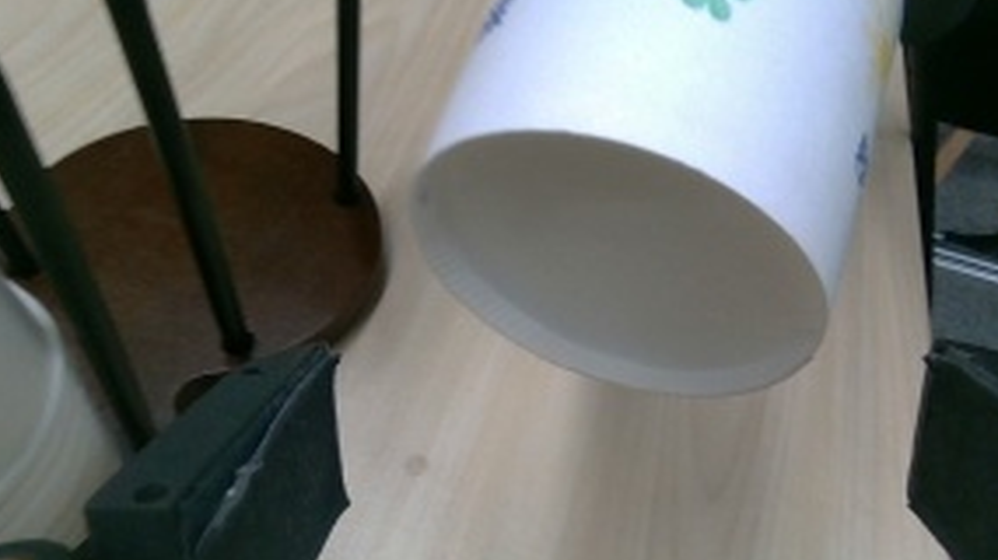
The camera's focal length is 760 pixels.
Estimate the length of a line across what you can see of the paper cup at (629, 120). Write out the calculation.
Real span: about 4.9 cm
Edges: (459, 81), (866, 174)
Span in pixels = sqrt((866 - 459)^2 + (174 - 81)^2) = 417 px
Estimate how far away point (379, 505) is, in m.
0.19
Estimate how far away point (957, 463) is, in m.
0.09
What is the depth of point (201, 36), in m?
0.30
